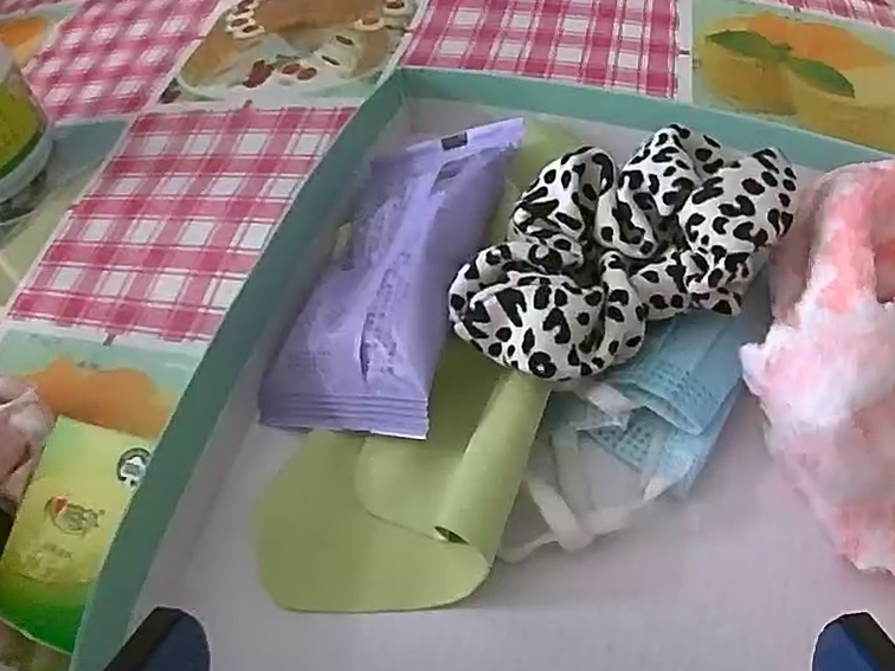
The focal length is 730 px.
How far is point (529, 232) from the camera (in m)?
0.186
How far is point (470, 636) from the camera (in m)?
0.171
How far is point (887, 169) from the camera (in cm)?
18.7
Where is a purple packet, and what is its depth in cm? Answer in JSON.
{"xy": [398, 276], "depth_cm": 18.8}
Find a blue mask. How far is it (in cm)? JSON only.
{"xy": [657, 407], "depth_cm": 18.3}
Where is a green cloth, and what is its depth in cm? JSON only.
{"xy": [398, 514], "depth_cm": 18.5}
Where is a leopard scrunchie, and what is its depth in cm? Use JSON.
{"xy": [622, 253], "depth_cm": 18.3}
